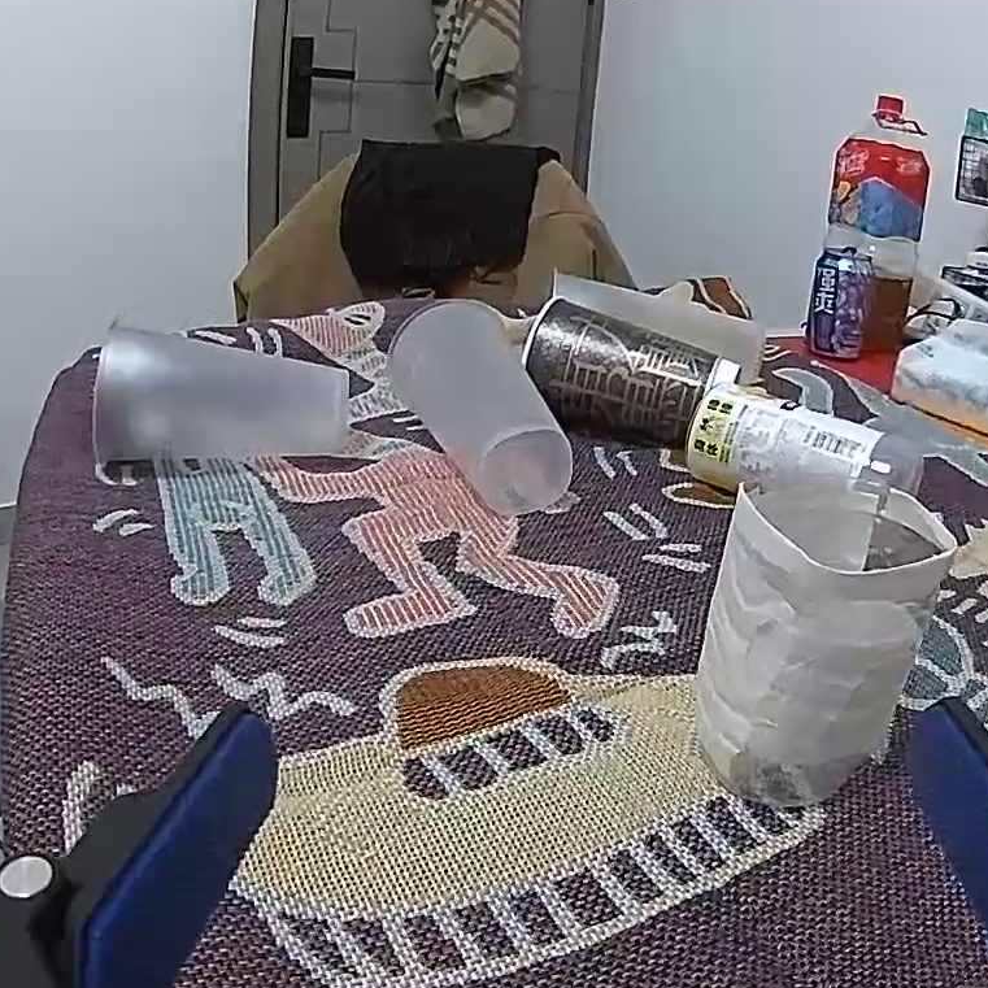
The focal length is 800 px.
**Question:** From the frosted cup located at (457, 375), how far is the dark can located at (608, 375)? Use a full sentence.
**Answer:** The frosted cup located at (457, 375) and the dark can located at (608, 375) sit about 10.8 centimeters from each other.

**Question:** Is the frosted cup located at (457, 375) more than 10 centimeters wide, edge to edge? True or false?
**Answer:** false

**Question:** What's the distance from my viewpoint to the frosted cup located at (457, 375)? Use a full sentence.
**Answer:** The depth of the frosted cup located at (457, 375) is 45.5 centimeters.

